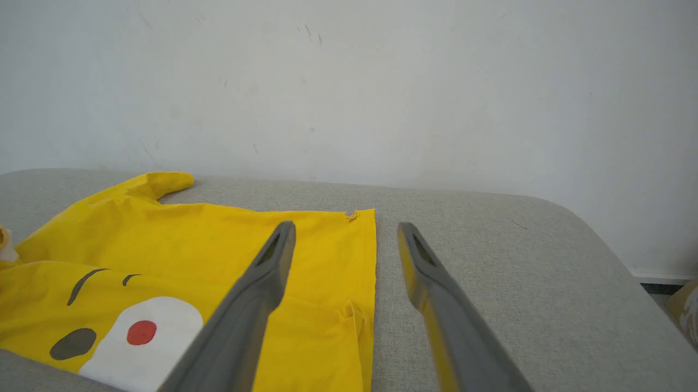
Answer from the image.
which nearer pixel (524, 301) or the wall at pixel (349, 81): Pixel (524, 301).
which nearer pixel (318, 105) or pixel (262, 201): Pixel (262, 201).
which nearer pixel (368, 33) or pixel (133, 189): Pixel (133, 189).
which nearer pixel (253, 192) or pixel (519, 151): Pixel (253, 192).
3D distance between pixel (368, 33) and the wall at pixel (349, 81): 0.079 m.
dist pixel (262, 201) to pixel (524, 301): 0.334 m.
line length pixel (133, 189) to pixel (519, 151): 0.619 m.
